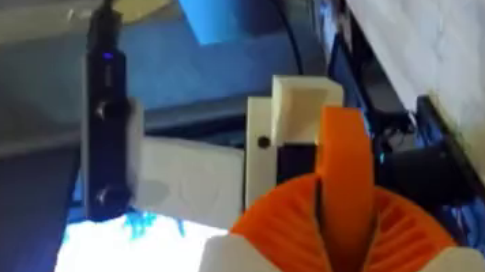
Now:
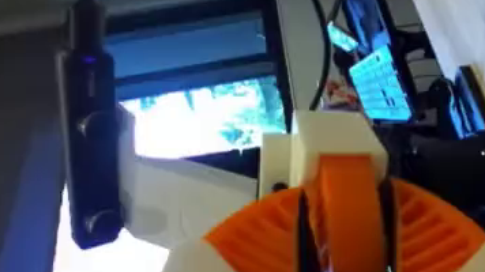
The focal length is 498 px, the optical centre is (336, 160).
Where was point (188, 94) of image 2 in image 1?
hidden
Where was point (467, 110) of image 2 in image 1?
[428, 130]
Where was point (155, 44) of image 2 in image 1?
hidden
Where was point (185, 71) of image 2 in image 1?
hidden
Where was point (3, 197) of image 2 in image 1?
out of view
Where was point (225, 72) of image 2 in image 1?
hidden
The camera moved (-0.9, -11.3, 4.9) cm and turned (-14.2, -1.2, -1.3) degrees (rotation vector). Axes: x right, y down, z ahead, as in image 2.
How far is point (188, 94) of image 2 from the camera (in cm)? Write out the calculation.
In image 1: hidden, so can't triangulate
Depth by eye ≈ 404.1 cm
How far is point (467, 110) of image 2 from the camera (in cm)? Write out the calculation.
In image 1: (428, 130)
Lens distortion: small
Corrected for the turn = (428, 130) rotated by (14.2, 1.2, 1.3) degrees = (446, 4)
Disparity in y = 4 - 110 = -106 px
Pixels from centre = 4 - 160 = -156 px
Depth = (focal length * move down - pixels from centre * move ahead) / disparity = (498 * (-11.3) - (-156) * 4.9) / (-106) = (-5627.4 - (-764.4)) / (-106) = -4863 / (-106) = 45.9 cm
